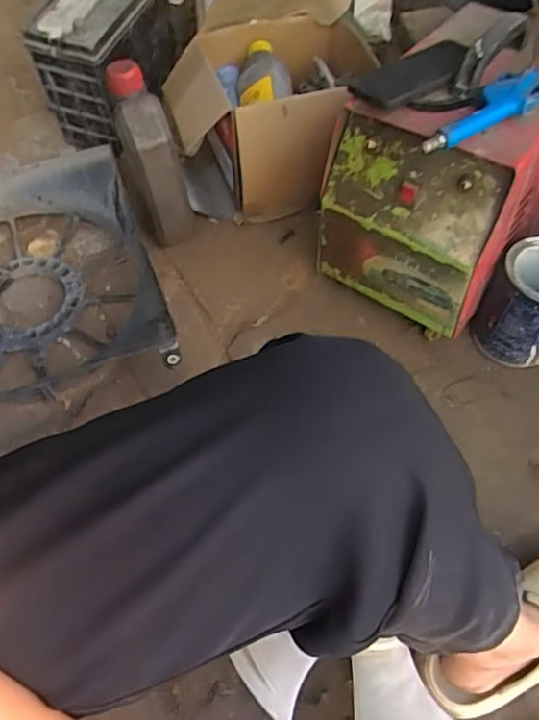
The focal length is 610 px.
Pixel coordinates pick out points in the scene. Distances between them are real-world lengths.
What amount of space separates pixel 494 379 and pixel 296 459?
1.993 ft

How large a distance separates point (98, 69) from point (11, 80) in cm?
40.1

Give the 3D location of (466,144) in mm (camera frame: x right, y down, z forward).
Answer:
(205, -224, 641)

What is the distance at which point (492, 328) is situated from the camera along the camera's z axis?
76.5cm

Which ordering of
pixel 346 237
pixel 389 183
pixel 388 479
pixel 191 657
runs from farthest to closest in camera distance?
1. pixel 346 237
2. pixel 389 183
3. pixel 191 657
4. pixel 388 479

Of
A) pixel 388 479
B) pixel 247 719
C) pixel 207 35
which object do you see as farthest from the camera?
pixel 207 35

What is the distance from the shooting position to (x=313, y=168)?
34.94 inches

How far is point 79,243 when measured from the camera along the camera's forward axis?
95.9 centimetres

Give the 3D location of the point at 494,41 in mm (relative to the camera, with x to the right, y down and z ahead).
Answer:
(238, -336, 655)

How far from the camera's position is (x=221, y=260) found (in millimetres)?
919

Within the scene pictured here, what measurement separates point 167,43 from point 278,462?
1025mm

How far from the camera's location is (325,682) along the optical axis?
63.1 cm

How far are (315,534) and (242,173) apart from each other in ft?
2.43

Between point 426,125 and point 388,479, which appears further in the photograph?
point 426,125

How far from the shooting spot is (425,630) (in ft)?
1.49

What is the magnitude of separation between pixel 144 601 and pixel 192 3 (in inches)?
50.79

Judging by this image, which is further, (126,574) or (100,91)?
(100,91)

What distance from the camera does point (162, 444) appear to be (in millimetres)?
277

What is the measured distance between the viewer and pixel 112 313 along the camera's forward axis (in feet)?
2.91

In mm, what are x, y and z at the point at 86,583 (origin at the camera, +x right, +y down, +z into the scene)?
(-84, 103, 281)

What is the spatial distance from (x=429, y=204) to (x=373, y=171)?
0.08 m

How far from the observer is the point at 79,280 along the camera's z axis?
89.8cm

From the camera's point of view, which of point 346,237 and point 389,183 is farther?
point 346,237
